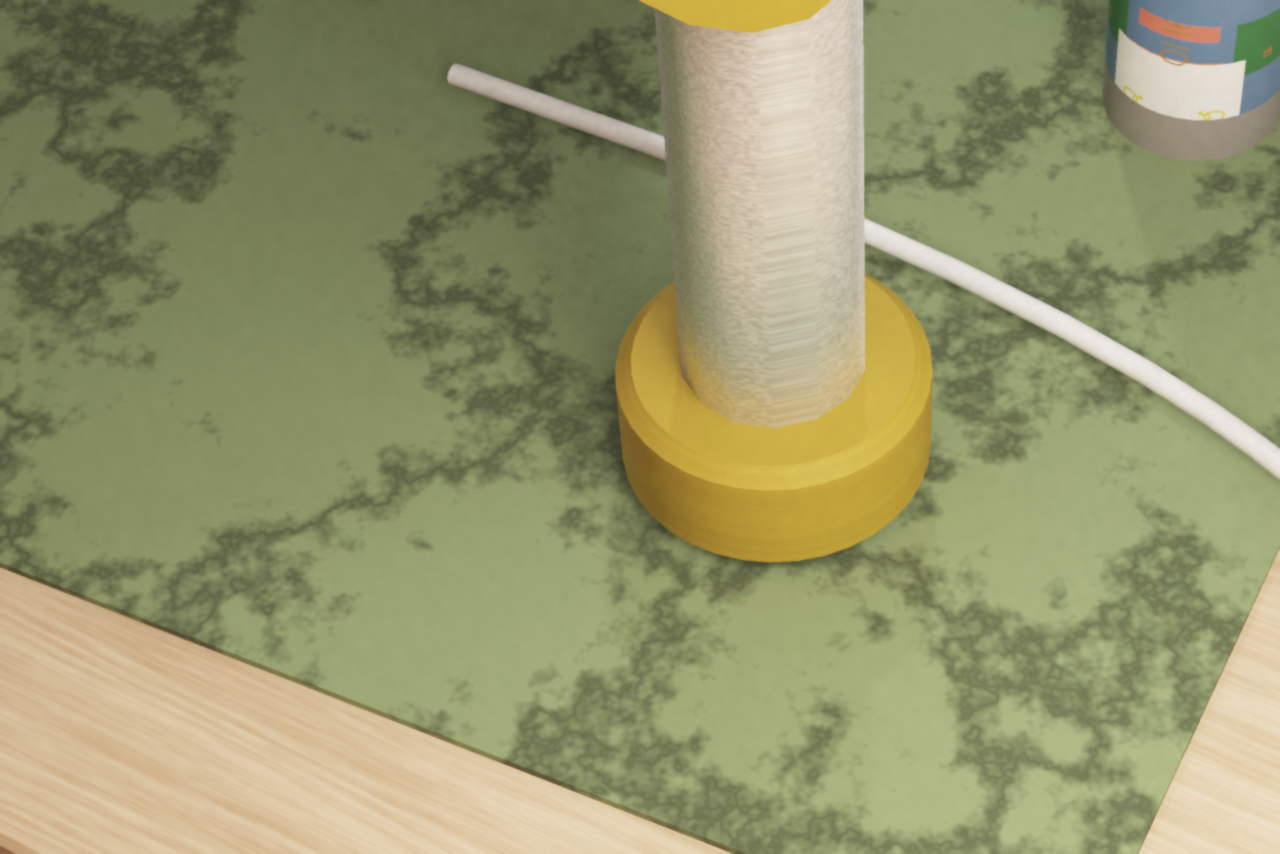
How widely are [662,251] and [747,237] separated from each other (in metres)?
0.136

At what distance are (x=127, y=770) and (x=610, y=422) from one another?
14.9cm

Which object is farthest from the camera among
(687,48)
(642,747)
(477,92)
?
(477,92)

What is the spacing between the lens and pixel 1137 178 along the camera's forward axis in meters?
0.821

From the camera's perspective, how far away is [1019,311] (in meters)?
0.787

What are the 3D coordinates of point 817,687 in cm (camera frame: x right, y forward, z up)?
(4.1, 72.0, -6.1)

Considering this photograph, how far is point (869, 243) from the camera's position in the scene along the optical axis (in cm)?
80.7

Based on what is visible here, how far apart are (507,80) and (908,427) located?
191mm

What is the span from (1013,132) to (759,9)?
0.768 ft

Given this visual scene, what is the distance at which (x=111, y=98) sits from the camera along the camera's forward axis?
86.5 centimetres

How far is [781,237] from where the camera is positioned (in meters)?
0.678

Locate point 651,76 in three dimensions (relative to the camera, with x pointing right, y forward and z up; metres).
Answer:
(0.003, 0.857, 0.097)

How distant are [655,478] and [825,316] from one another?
0.063 metres

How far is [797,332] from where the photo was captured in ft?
2.305

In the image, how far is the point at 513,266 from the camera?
2.668ft

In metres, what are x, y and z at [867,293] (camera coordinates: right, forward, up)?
(0.055, 0.752, 0.032)

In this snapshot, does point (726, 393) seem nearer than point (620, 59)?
Yes

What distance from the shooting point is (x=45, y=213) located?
83.6 cm

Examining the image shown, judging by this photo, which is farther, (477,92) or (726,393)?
(477,92)

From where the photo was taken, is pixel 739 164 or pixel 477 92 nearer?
pixel 739 164

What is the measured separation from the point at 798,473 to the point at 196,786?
157mm

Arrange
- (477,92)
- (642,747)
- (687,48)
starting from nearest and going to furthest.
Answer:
(687,48)
(642,747)
(477,92)

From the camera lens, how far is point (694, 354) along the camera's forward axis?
721 mm
